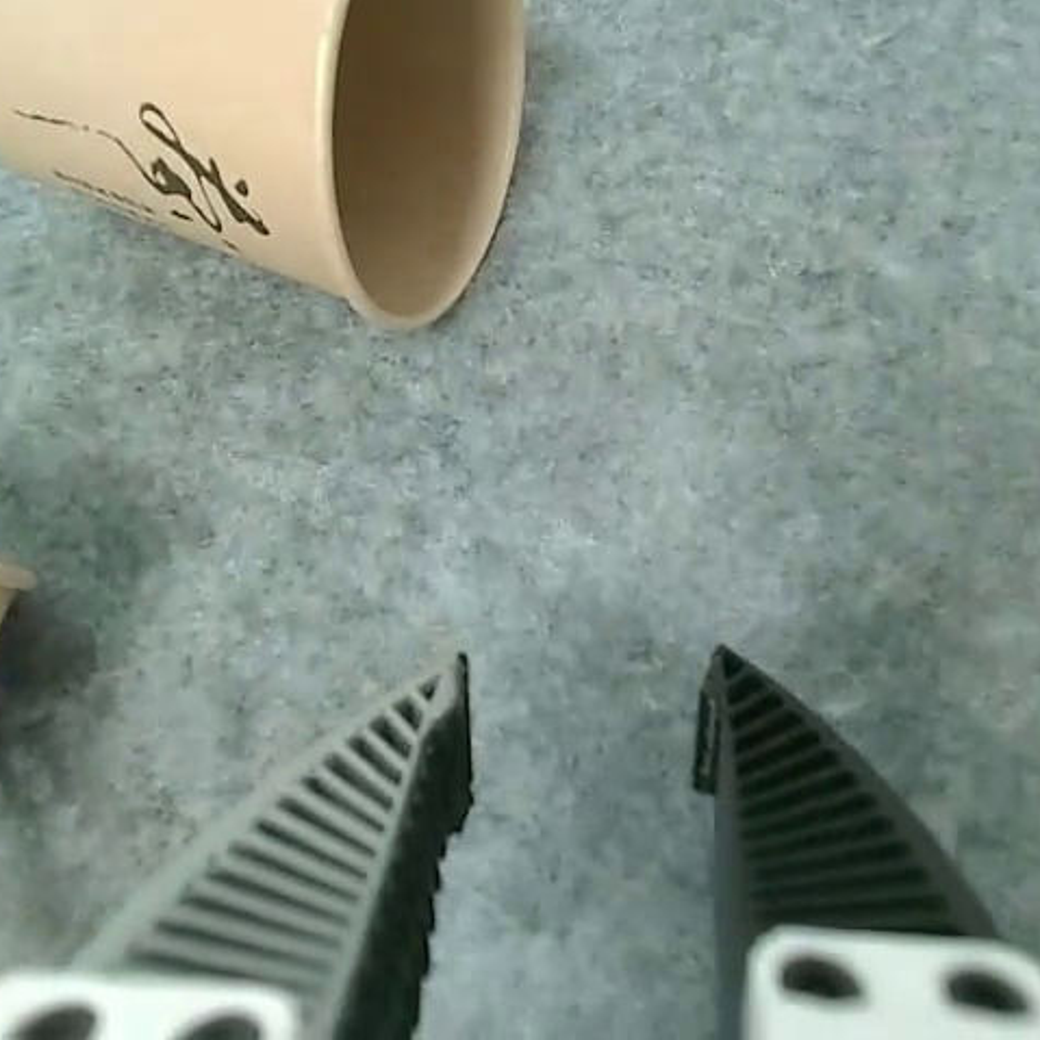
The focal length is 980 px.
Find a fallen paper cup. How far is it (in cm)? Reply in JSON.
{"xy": [231, 129], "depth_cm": 14.8}
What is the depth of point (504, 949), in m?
0.161
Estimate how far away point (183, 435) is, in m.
0.191
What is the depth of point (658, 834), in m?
0.167
